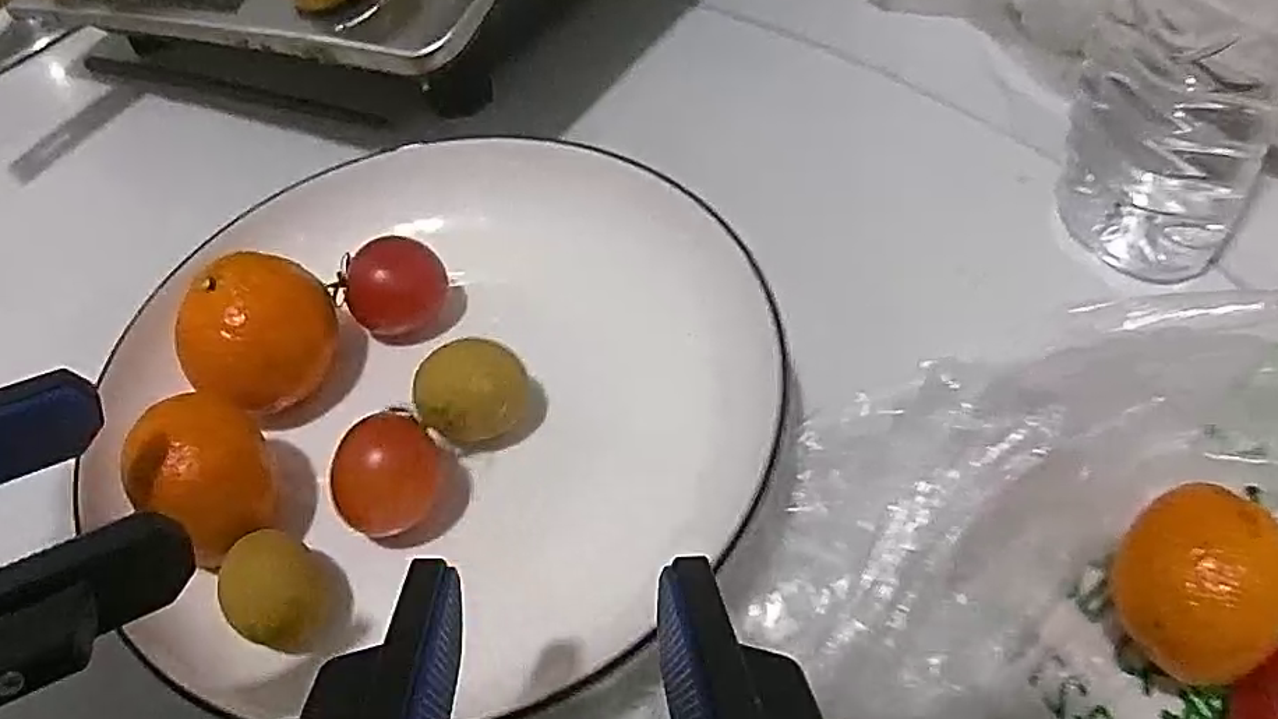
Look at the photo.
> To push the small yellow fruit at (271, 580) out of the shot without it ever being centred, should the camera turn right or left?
right
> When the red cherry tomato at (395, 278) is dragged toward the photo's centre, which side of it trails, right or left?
left
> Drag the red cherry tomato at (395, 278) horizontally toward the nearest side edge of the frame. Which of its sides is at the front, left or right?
left
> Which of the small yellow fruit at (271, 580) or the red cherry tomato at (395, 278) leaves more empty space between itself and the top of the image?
the small yellow fruit
